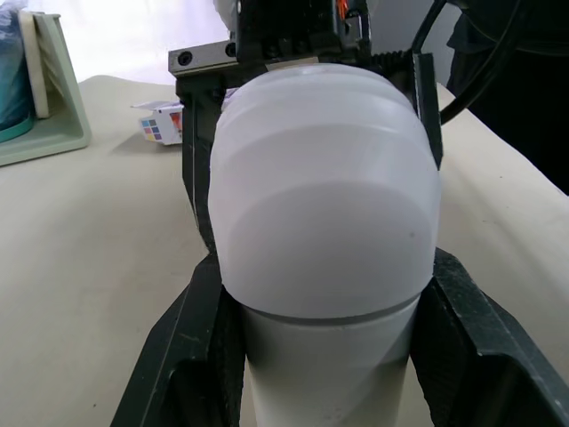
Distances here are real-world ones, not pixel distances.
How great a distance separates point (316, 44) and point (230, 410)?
0.102 m

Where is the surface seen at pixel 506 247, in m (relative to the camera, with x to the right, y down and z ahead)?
(0.117, 0.017, 0.183)

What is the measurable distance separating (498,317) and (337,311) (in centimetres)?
2.9

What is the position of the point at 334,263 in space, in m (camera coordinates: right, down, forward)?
(0.008, 0.008, 0.059)

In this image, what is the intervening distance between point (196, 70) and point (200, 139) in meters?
0.025

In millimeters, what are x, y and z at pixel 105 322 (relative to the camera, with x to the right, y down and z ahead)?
(-86, 51, 165)

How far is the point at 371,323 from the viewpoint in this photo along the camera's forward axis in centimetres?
6.3

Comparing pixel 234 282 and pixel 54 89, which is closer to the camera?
pixel 234 282

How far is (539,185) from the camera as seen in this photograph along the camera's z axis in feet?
0.761

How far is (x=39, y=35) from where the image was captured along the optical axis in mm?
368

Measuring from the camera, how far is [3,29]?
37.8 centimetres

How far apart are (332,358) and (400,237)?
0.089 ft

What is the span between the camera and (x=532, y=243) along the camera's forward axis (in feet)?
0.604

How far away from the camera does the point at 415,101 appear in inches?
4.42

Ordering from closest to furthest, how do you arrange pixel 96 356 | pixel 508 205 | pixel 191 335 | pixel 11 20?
pixel 191 335
pixel 96 356
pixel 508 205
pixel 11 20

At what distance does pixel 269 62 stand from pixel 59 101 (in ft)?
1.341

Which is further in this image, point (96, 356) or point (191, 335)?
point (96, 356)

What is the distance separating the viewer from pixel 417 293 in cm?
6.5

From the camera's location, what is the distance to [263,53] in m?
0.113

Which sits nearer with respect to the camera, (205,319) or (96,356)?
(205,319)

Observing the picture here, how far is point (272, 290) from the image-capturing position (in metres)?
0.061

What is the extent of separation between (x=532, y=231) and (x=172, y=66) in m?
0.201

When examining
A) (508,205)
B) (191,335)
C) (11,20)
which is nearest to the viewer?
(191,335)
